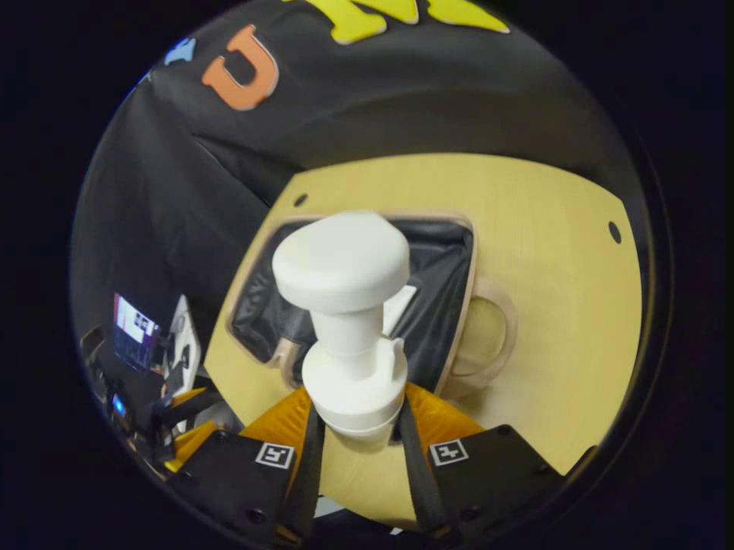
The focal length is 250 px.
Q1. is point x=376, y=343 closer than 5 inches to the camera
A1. Yes.

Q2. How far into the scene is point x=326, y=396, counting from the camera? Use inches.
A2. 3.4 inches, roughly.

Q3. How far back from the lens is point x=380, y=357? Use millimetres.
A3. That's 88 millimetres.

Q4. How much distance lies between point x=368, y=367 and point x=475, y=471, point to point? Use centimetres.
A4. Best guess: 5.8 centimetres.

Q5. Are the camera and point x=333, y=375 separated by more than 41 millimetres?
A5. Yes.

